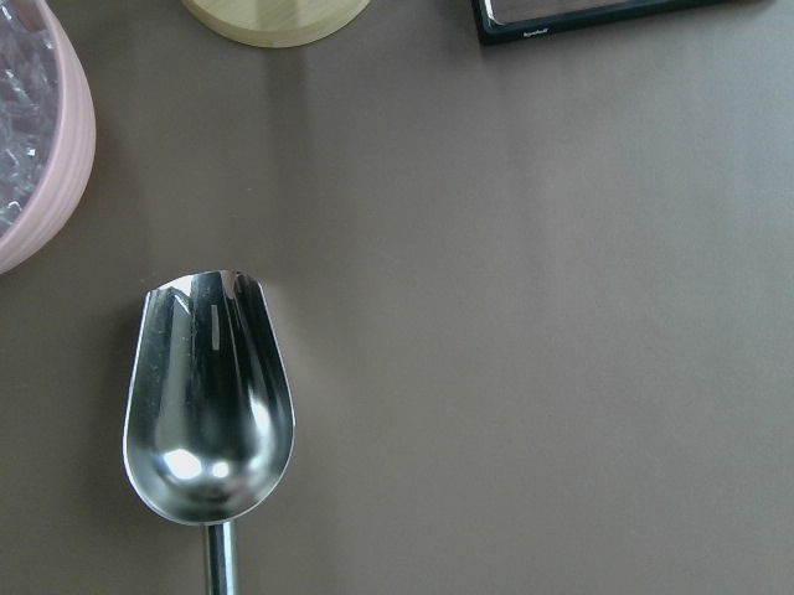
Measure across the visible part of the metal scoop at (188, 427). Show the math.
Physical size ≈ 9.7 cm
Opposite edges: (125, 419), (292, 442)
Apparent size = √((292 - 125)² + (442 - 419)²) = 169 px
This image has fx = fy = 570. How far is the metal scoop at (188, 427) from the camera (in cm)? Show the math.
Distance from the camera = focal length · physical size / apparent size = 570 · 9.7 / 169 = 32.7 cm
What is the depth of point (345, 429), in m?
0.36
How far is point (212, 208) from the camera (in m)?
0.37
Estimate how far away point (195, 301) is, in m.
0.35
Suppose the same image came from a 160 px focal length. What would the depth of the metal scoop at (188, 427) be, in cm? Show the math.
Distance from the camera = focal length · physical size / apparent size = 160 · 9.7 / 169 = 9.2 cm
